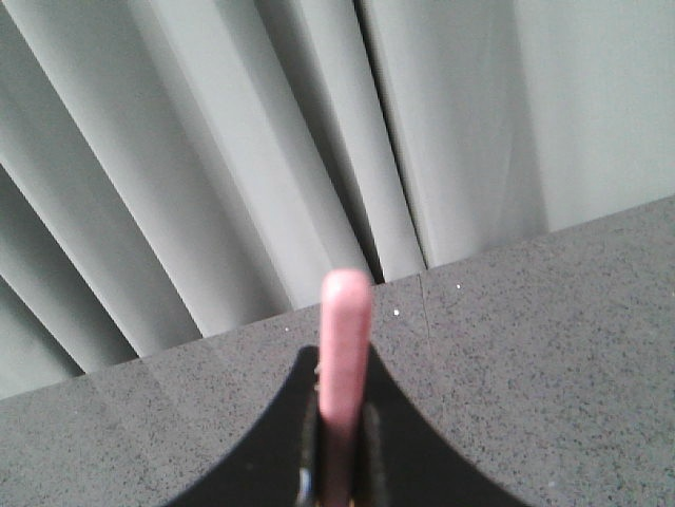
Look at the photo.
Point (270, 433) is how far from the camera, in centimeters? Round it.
8 cm
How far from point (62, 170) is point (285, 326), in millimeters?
249 mm
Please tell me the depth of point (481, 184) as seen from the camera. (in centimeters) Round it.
46 cm
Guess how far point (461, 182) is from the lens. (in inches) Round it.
18 in
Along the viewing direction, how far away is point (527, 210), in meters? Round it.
0.49 m
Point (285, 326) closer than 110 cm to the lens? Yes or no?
yes
